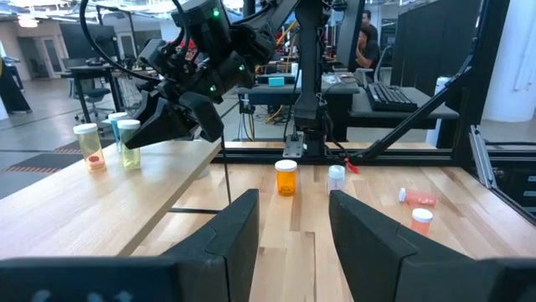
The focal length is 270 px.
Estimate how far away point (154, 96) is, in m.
0.372
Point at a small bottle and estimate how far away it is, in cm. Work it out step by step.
Position in the image: (286, 166)
Edge pixels: (286, 160), (286, 195)
Apparent size = 195 − 160 = 35 px
Actual size ≈ 7.4 cm
Distance from the camera = focal length × actual size / apparent size = 270 × 7.4 / 35 = 57.1 cm
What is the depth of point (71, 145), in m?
3.362
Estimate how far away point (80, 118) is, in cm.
409.8
